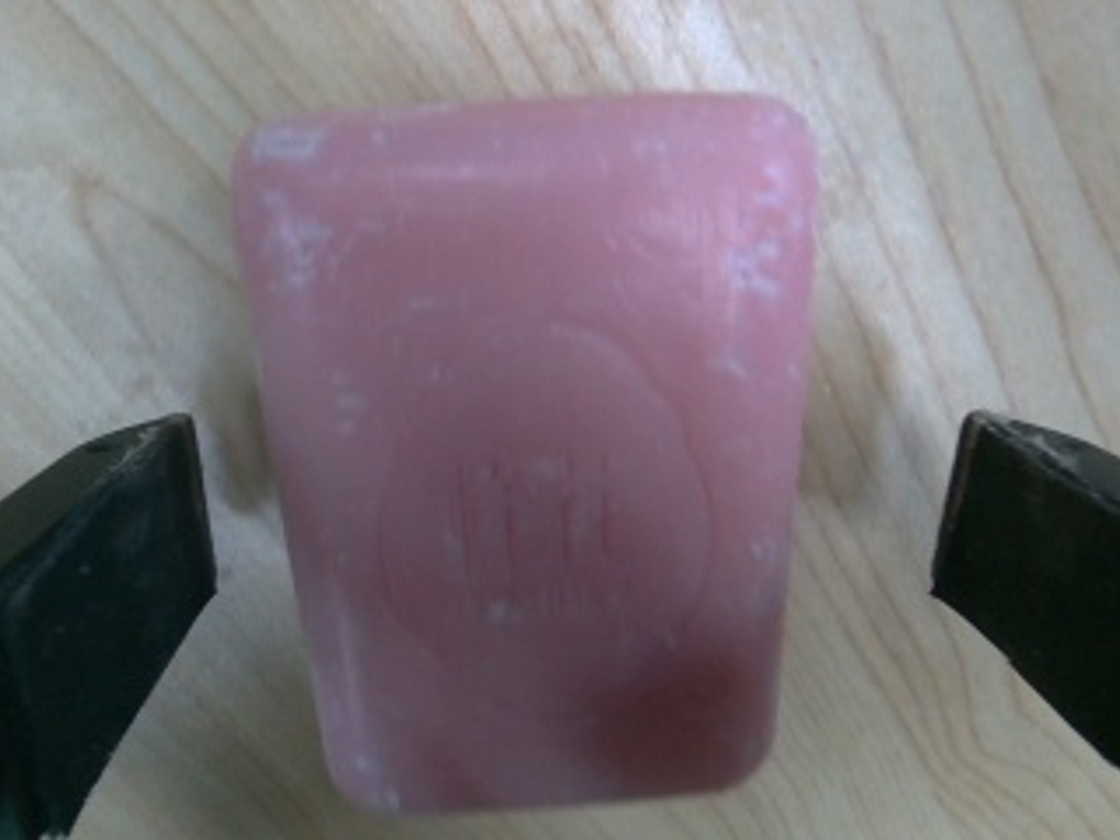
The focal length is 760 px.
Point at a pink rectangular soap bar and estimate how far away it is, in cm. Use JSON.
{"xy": [533, 456], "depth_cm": 6.8}
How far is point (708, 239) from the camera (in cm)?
6.2
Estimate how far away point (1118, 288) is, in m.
0.09
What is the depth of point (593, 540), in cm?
7.1
